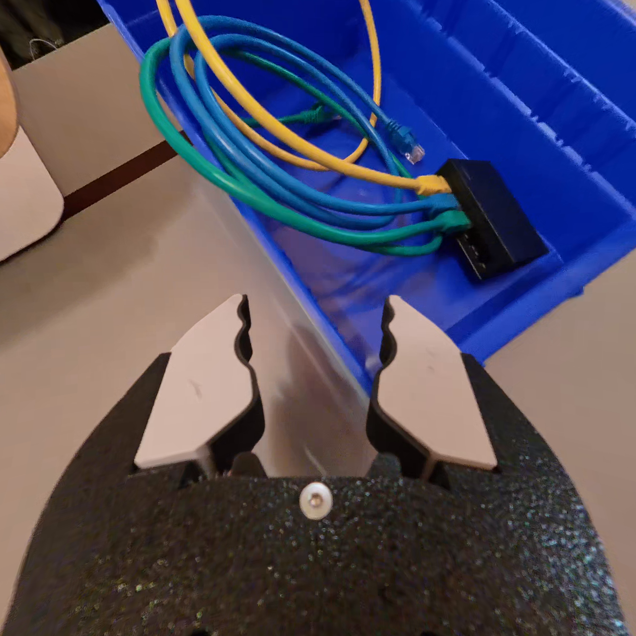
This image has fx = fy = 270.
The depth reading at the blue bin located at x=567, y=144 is 17.1 cm.
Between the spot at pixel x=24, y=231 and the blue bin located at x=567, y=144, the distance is 40.3 cm.
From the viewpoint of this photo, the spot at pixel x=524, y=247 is 17.3 cm away.
